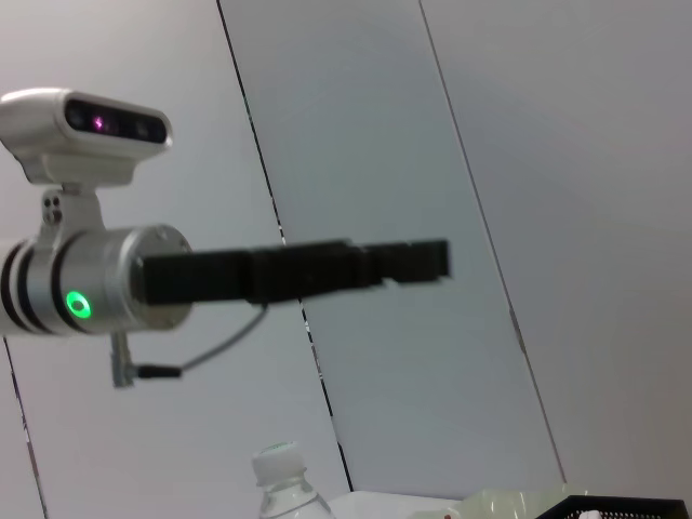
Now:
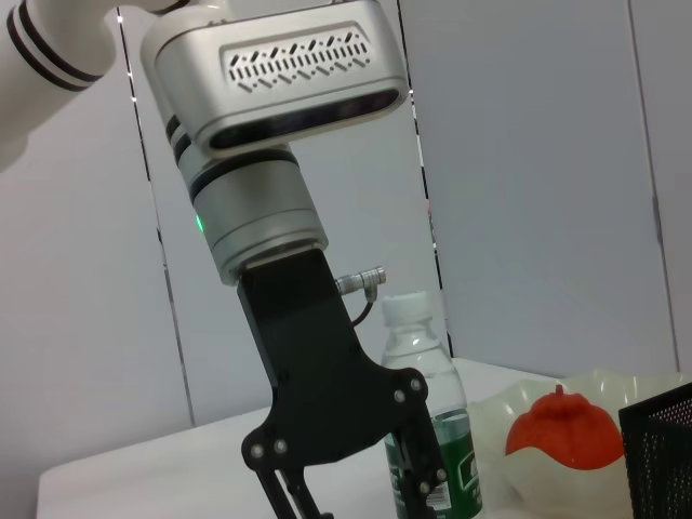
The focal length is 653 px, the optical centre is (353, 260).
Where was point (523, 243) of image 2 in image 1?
[403, 364]
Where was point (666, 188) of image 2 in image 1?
[520, 301]
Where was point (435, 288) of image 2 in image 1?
[324, 416]
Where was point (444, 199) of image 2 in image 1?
[324, 327]
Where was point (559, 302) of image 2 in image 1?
[444, 419]
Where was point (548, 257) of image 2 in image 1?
[428, 376]
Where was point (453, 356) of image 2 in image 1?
[351, 488]
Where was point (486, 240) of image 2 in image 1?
[368, 364]
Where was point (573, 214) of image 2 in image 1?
[444, 332]
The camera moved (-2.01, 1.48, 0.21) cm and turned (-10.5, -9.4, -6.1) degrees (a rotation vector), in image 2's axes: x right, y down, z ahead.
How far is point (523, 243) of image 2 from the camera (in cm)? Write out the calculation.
Same point in image 1: (403, 364)
Lens distortion: small
Corrected for the turn = (403, 364) rotated by (10.5, 9.4, 6.1) degrees = (507, 255)
Shift in x = 507 - 523 = -16 px
Pixels from centre = 507 - 353 = 154 px
Depth = (focal length · move right - pixels from centre · move ahead) / shift = (653 · (-2.01) - 154 · 0.21) / (-16) = (-1312.53 - 32.34) / (-16) = -1344.87 / (-16) = 84.1 cm
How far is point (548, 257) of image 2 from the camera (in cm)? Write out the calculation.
Same point in image 1: (428, 376)
Lens distortion: small
Corrected for the turn = (428, 376) rotated by (10.5, 9.4, 6.1) degrees = (531, 270)
Shift in x = 531 - 548 = -17 px
Pixels from centre = 531 - 353 = 178 px
Depth = (focal length · move right - pixels from centre · move ahead) / shift = (653 · (-2.01) - 178 · 0.21) / (-17) = (-1312.53 - 37.38) / (-17) = -1349.91 / (-17) = 79.4 cm
